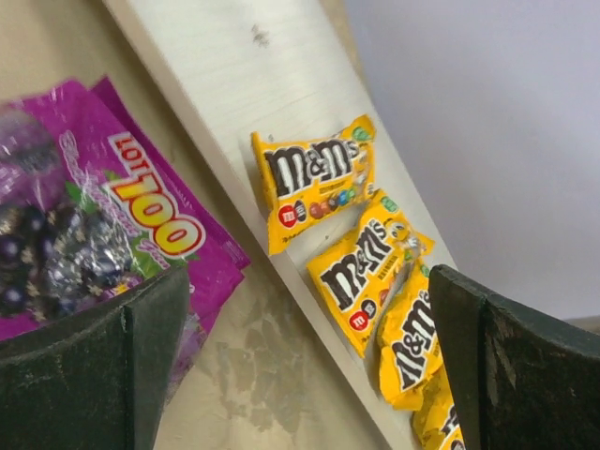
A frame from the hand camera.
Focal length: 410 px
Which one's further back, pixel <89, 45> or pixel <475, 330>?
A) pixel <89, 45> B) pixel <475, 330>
A
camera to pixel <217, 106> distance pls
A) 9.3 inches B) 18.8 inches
A
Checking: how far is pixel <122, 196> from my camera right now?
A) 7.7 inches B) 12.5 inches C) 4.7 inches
A
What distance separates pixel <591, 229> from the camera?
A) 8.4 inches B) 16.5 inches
B
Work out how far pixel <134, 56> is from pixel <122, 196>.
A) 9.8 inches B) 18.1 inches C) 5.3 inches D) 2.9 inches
C
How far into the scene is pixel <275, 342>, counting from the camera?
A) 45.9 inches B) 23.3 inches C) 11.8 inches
C
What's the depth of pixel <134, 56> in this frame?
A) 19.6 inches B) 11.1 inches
B
